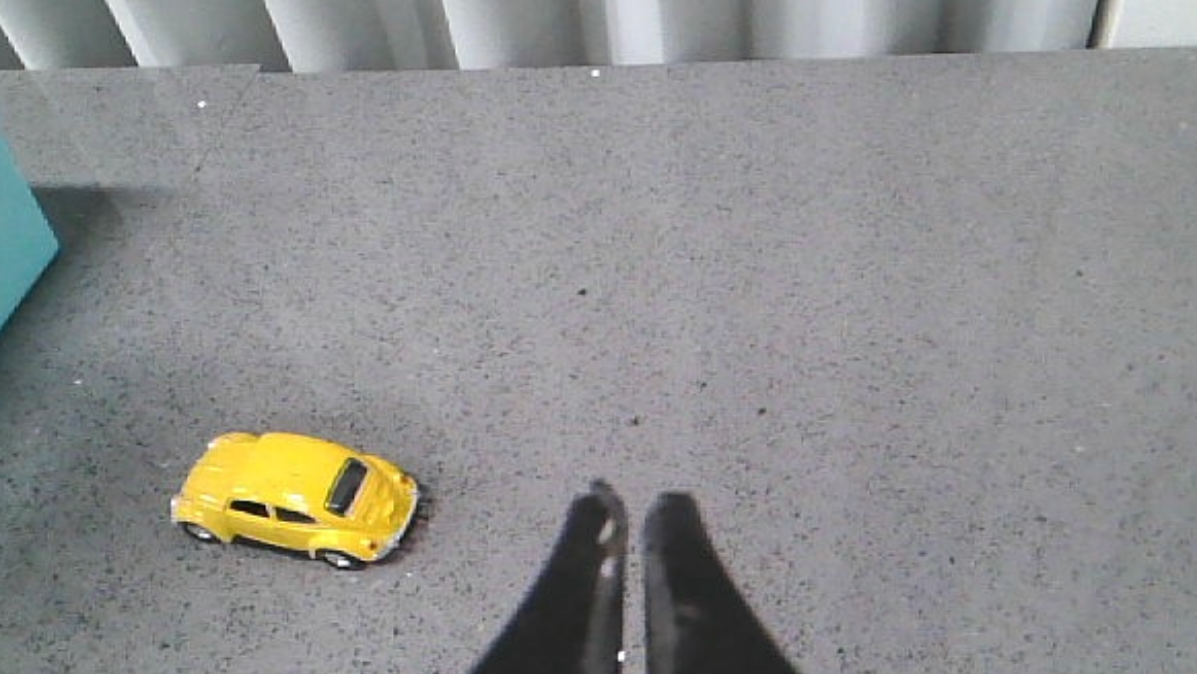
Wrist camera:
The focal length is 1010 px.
Would a gripper entering from the left border of the photo reach the yellow beetle at pixel (326, 499) sooner than one entering from the right border?
Options: no | yes
Answer: yes
Does the yellow beetle at pixel (326, 499) lie within pixel columns width / 2 to width?
Options: yes | no
Answer: no
